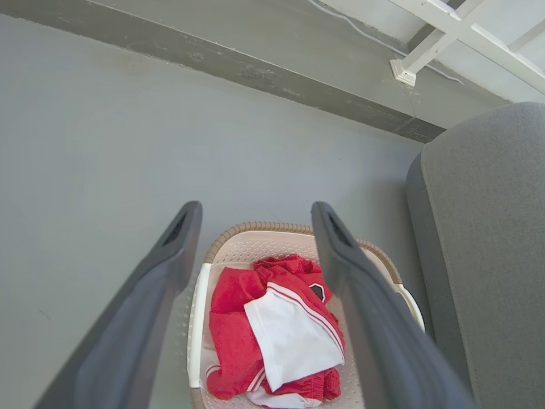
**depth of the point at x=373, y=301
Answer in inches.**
2.7

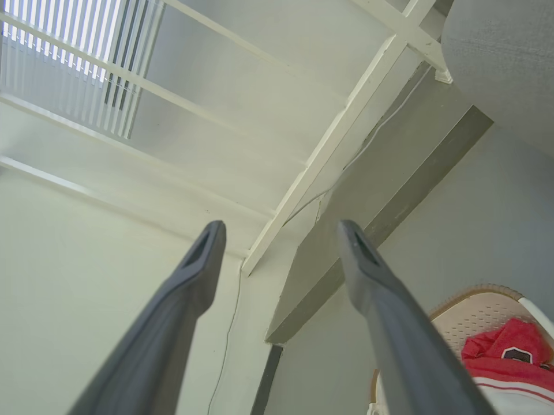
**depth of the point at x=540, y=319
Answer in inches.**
11.0

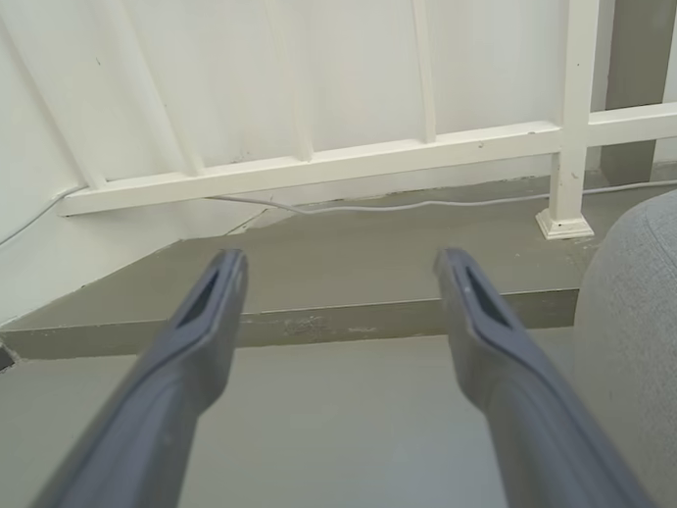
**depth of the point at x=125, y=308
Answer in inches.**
32.5

